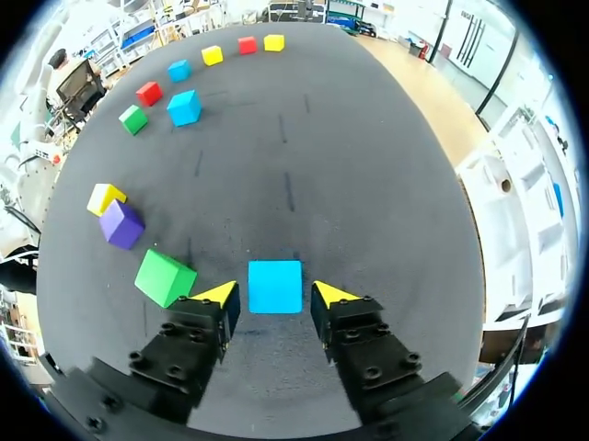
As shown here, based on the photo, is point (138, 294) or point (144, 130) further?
point (144, 130)

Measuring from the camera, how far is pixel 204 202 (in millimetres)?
155

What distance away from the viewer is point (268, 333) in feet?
0.384

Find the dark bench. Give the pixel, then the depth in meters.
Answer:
[368,175], 0.164 meters

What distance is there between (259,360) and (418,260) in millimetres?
149

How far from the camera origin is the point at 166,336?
53 millimetres

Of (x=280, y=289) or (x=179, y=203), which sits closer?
(x=280, y=289)

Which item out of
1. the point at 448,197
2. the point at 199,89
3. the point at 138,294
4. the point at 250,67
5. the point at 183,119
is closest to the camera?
the point at 138,294

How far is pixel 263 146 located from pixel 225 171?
44mm

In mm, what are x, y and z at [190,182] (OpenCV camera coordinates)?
(-84, -29, 163)

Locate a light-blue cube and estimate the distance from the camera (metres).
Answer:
(275, 277), 0.104 metres

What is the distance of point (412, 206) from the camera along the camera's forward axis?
0.499 feet

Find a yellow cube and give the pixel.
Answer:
(105, 195)

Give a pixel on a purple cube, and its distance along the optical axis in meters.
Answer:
(122, 224), 0.119 meters

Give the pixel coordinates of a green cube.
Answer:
[166,277]

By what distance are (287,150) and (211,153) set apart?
2.93 inches

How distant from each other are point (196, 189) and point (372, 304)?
157mm

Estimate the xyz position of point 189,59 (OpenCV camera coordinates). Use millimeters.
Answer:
(-206, -344, 290)

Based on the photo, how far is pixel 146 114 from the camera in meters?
0.214

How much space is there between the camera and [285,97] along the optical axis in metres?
0.208

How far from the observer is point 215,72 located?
0.247m

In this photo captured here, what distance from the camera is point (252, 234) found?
14.5 cm
